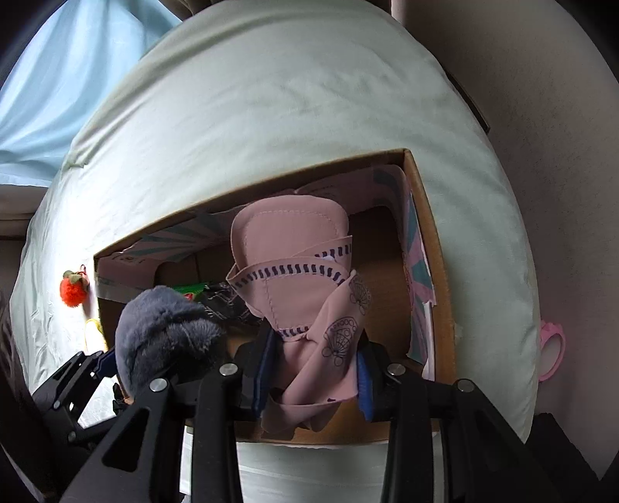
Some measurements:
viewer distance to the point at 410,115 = 0.200 m.
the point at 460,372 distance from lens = 0.184 m.
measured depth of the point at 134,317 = 0.098 m.
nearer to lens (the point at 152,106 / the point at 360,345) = The point at 360,345.
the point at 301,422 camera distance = 0.088 m.
